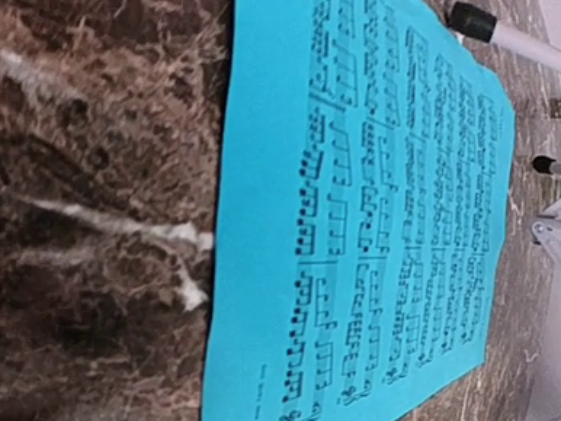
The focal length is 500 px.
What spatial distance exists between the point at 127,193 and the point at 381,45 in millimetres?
137

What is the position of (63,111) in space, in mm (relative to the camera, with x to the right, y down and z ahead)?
(-42, -20, 90)

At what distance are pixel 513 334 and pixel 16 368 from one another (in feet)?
1.689

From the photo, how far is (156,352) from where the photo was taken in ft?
0.364

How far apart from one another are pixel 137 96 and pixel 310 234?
75mm

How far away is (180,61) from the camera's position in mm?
114

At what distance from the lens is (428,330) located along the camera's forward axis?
0.252 metres

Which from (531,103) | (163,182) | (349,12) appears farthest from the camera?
(531,103)

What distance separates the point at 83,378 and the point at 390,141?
15.2 cm

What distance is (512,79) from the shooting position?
1.382 feet

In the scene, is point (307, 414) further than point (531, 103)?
No

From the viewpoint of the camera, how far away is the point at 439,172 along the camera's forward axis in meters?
0.254

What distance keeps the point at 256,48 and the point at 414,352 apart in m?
0.171

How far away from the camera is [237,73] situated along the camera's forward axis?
0.424ft

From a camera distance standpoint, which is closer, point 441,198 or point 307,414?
point 307,414

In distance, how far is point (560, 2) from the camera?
25.29 inches

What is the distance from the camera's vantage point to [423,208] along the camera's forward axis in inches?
9.29

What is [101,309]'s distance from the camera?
98 mm

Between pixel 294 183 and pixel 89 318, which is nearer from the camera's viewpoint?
pixel 89 318

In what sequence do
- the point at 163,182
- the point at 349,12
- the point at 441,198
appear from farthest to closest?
the point at 441,198
the point at 349,12
the point at 163,182

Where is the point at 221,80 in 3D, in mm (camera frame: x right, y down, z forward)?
(-15, -34, 125)

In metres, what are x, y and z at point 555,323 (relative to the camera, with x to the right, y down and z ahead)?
(0.512, 0.191, 0.809)

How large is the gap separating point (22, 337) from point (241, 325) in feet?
0.211
